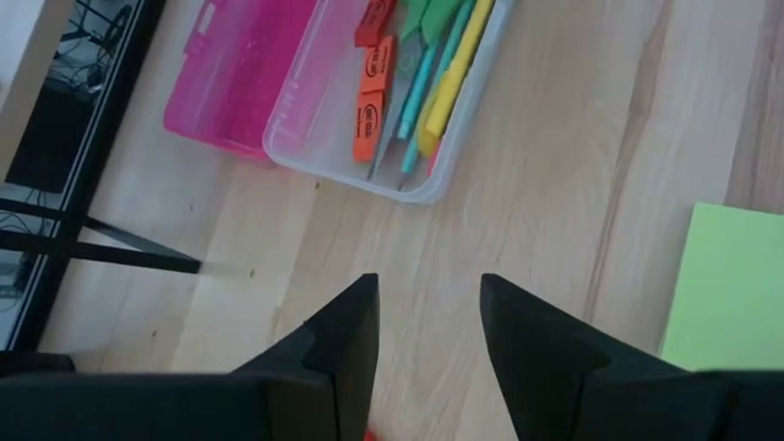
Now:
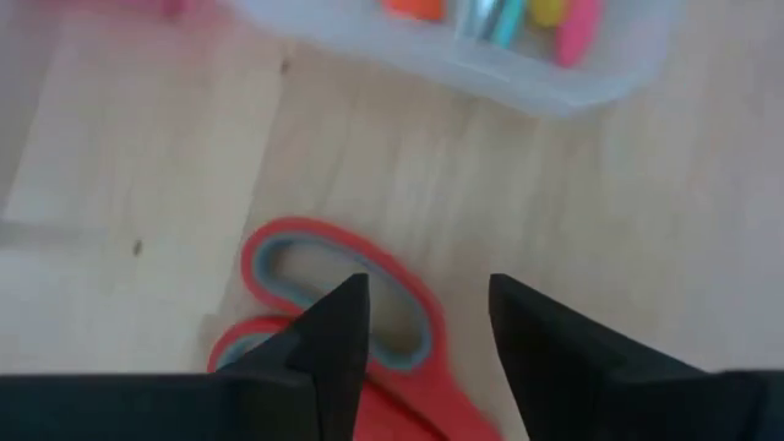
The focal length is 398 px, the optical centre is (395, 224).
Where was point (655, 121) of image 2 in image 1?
[487, 206]
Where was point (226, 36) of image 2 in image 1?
[294, 174]
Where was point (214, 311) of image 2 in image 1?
[279, 305]
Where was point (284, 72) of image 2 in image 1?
[317, 188]
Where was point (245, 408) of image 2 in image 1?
on the gripper
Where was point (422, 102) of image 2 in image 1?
[373, 201]
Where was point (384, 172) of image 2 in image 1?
[354, 237]
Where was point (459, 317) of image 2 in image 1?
[383, 311]
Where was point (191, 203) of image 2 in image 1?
[274, 253]
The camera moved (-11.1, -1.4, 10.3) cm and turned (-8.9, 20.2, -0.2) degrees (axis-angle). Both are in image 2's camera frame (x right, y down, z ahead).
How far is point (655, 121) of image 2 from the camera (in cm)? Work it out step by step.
Same point in image 1: (487, 206)
Lens distortion: small
Without the rotation = (487, 206) rotated by (8.9, -20.2, 0.2) degrees = (345, 143)
Shift in x = 345 - 655 = -310 px
Pixels from centre = 345 - 395 = -50 px
Depth = (focal length × move right - pixels from centre × move ahead) / shift = (398 × (-11.1) - (-50) × 10.3) / (-310) = (-4417.8 - (-515)) / (-310) = -3902.8 / (-310) = 12.6 cm
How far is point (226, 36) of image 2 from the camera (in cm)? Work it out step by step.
Same point in image 1: (294, 174)
Lens distortion: small
Without the rotation = (294, 174) rotated by (8.9, -20.2, 0.2) degrees = (115, 93)
Shift in x = 115 - 226 = -111 px
Pixels from centre = 115 - 395 = -280 px
Depth = (focal length × move right - pixels from centre × move ahead) / shift = (398 × (-11.1) - (-280) × 10.3) / (-111) = (-4417.8 - (-2884)) / (-111) = -1533.8 / (-111) = 13.8 cm
